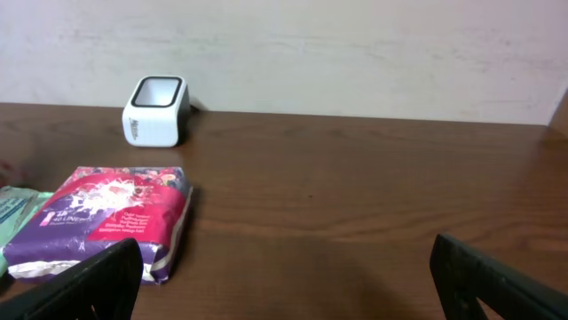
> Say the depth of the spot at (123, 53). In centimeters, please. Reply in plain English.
The camera sees the spot at (123, 53) at a depth of 55.6cm.
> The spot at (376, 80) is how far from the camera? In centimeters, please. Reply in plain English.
The spot at (376, 80) lies at roughly 57.4cm from the camera.
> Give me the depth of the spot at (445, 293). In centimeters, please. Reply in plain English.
The spot at (445, 293) sits 8.8cm from the camera.
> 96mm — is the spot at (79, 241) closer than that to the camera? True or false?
False.
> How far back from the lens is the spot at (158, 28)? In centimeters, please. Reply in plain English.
The spot at (158, 28) has a depth from the camera of 53.0cm.
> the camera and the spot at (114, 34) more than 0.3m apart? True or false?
True.
